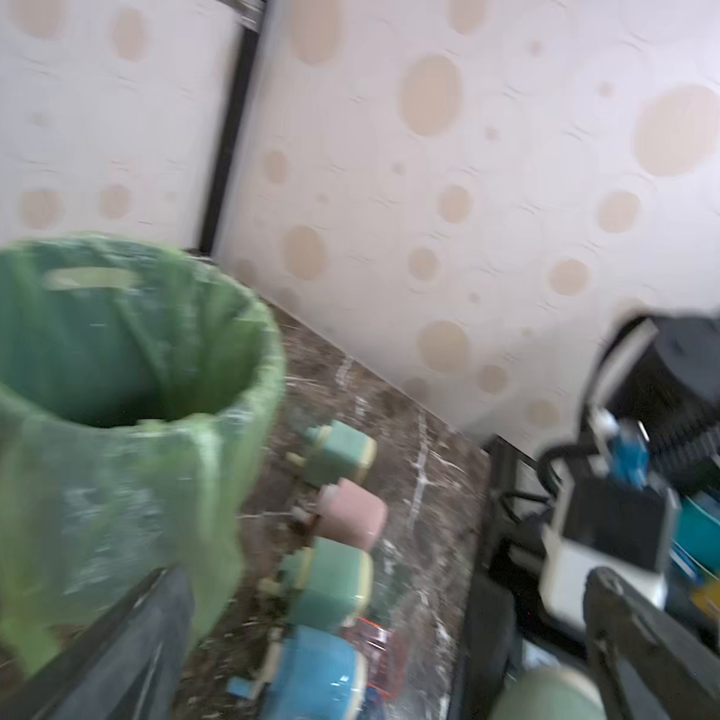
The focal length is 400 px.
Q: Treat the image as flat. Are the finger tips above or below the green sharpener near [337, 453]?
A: below
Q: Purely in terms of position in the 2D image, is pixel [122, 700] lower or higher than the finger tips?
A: lower
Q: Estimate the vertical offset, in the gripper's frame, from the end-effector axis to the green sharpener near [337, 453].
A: 237 millimeters down
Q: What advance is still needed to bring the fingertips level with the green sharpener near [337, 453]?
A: 336 millimeters
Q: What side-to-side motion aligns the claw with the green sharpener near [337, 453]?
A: 57 millimeters left
